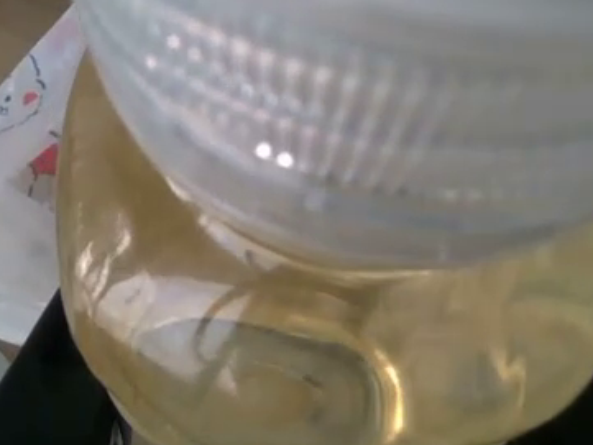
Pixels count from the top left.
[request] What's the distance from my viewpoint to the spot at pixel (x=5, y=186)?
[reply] 15.4 in
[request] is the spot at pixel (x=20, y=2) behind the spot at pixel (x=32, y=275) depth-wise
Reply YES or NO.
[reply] YES
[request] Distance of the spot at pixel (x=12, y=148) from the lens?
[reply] 15.3 in
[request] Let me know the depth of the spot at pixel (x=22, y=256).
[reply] 15.7 in
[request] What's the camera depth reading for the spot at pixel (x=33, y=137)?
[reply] 15.4 in
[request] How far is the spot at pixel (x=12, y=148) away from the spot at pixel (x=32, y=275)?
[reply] 3.9 in
